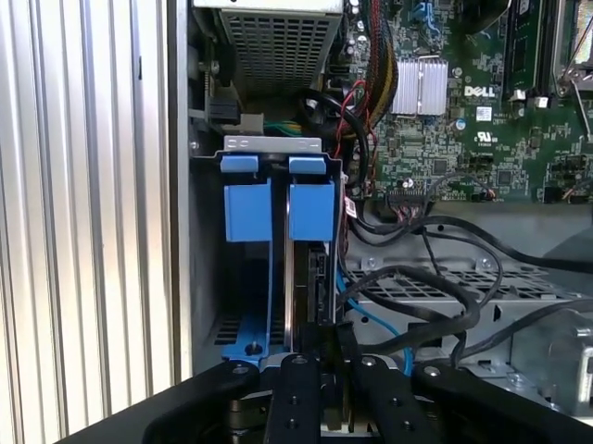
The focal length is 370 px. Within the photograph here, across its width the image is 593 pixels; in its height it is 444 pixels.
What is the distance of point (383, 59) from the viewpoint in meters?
0.226

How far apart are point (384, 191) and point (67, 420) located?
13.84 inches

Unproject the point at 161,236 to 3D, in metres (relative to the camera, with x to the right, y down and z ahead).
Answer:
(-0.120, 0.008, 0.327)

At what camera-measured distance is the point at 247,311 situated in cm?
27.7

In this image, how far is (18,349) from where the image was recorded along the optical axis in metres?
0.324

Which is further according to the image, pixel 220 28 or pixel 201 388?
pixel 220 28

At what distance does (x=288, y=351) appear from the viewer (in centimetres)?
18.6

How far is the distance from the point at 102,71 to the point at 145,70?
3.5cm

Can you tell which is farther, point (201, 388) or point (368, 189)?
point (368, 189)

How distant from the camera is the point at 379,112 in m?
0.242

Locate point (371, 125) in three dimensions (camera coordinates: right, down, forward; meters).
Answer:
(0.051, -0.068, 0.246)

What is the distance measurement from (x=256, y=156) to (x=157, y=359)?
253mm

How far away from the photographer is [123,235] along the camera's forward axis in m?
0.323

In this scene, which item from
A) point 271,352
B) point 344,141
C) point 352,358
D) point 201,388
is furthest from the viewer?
point 344,141

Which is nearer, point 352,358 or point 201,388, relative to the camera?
point 201,388

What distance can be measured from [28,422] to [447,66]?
1.569ft

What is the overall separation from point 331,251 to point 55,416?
326mm

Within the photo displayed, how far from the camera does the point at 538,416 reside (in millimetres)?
78

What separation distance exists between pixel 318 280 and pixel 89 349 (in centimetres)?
26.2

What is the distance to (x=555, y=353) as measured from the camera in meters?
0.203

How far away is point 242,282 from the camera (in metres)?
0.321

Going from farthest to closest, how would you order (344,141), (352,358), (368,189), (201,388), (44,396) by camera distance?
(44,396) → (368,189) → (344,141) → (352,358) → (201,388)

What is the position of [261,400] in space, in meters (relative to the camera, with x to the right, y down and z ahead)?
(-0.009, 0.046, 0.097)
